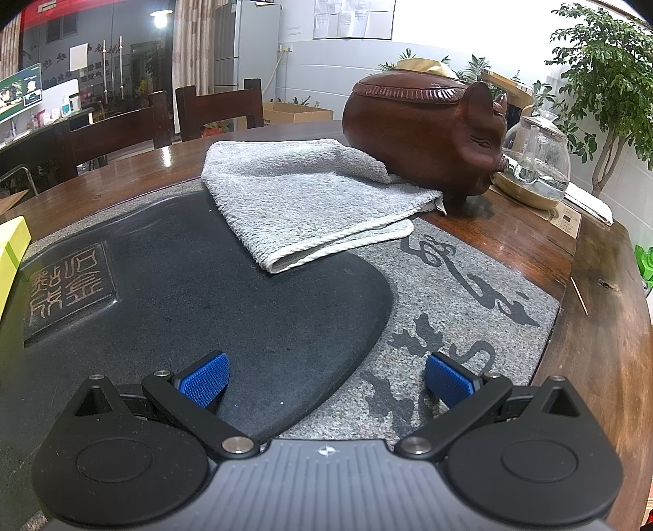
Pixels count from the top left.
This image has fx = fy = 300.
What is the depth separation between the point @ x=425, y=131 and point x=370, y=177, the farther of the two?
Around 55 millimetres, I think.
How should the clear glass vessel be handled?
Grip it gently and keep it upright, since glass can break.
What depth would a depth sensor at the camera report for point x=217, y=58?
Roughly 2591 millimetres.
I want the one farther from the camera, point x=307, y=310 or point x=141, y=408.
Farther: point x=307, y=310
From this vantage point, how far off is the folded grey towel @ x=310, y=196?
Close to 287 millimetres.
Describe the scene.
A gripper faces a wooden table with a dark tray-like slab set into a grey patterned surface. A grey cloth lies near a brown pig-shaped object and a clear glass vessel. Chairs, plants and a white tiled wall are in the background.
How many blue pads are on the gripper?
Two.
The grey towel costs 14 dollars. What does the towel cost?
14 dollars.
